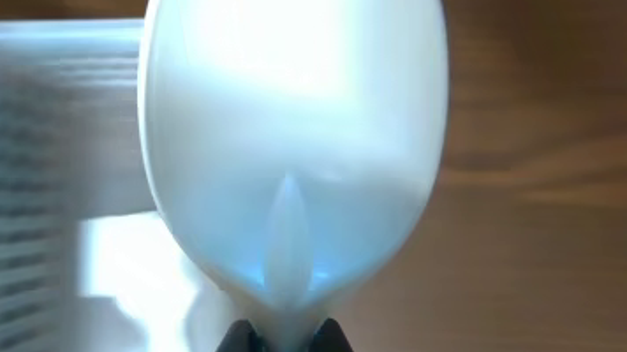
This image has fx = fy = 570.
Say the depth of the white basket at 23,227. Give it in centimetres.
Approx. 31 centimetres.
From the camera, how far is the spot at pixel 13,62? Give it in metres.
Approx. 0.28 metres.
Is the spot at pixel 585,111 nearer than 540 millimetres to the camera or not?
Yes.
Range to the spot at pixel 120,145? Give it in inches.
Approx. 13 inches.
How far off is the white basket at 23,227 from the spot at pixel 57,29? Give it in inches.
Approx. 5 inches.
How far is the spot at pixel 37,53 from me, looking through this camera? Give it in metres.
Approx. 0.28 metres.
